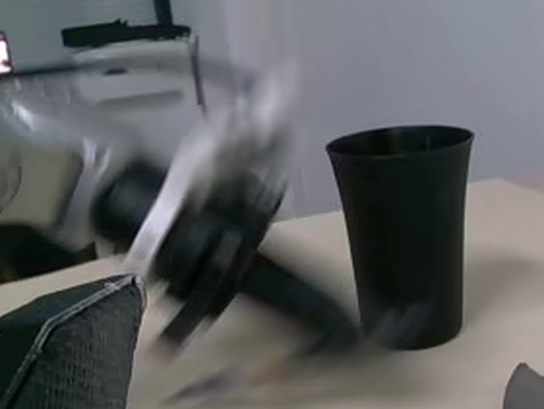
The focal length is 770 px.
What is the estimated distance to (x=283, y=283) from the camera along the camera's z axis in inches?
13.79

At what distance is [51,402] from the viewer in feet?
0.234

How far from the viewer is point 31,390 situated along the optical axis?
0.223 feet

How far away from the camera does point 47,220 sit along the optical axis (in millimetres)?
362

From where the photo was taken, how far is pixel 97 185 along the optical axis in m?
0.357

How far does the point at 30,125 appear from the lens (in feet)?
1.139

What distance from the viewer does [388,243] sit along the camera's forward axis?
0.406 metres

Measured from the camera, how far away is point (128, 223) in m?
0.345

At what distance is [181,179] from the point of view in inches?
12.76
